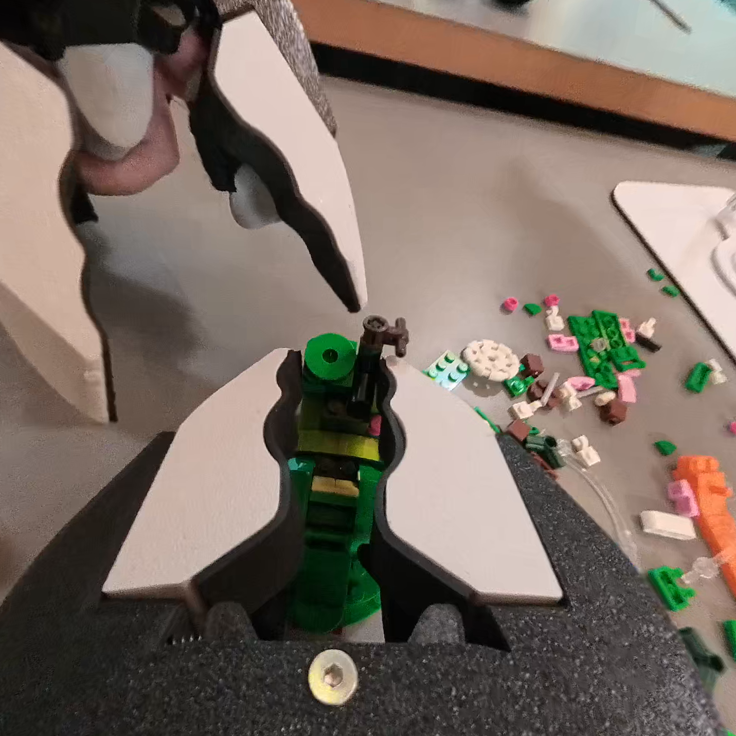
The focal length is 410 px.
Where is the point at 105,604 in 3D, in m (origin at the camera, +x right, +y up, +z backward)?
(-0.039, -0.035, -0.056)

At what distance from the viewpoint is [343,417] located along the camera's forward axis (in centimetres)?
13.2

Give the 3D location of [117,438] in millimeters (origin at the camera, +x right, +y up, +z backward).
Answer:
(-98, -28, -152)

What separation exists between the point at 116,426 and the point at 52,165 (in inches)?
3.76

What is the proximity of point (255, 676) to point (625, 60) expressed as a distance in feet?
1.685

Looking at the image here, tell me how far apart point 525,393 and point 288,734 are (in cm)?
20.2

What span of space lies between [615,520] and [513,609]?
0.546 feet

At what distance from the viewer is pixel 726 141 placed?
0.462 m

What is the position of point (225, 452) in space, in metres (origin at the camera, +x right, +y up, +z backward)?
(-0.031, -0.018, -0.084)

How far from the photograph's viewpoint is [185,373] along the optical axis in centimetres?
17.4

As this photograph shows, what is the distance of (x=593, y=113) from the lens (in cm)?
42.2

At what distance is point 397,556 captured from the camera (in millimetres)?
68

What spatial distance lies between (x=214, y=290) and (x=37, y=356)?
0.370ft

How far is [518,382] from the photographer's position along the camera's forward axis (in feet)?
0.711

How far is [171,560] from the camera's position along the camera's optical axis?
0.203 ft

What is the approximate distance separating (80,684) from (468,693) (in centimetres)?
4.7

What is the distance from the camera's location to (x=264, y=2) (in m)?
0.128

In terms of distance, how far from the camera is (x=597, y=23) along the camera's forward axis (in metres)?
0.435
